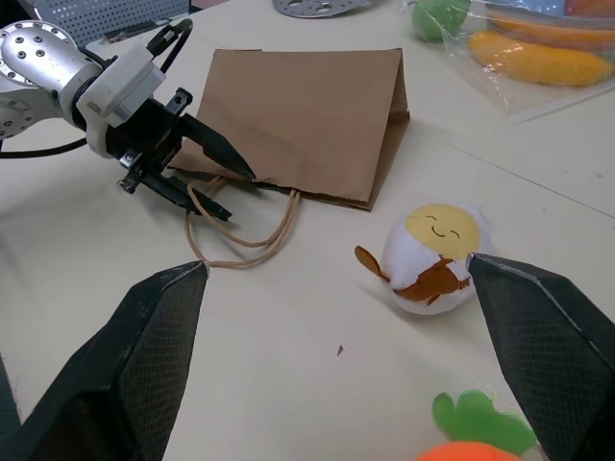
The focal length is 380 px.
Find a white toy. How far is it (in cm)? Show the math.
Location: (430, 244)
Edges: (405, 215), (462, 301)
Size in pixels = √((462 - 405)² + (301 - 215)²) = 103 px
True size ≈ 6.1 cm
Depth = focal length × true size / size in pixels = 380 × 6.1 / 103 = 22.5 cm
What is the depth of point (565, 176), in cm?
31.5
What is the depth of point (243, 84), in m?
0.368
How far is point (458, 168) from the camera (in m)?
0.331
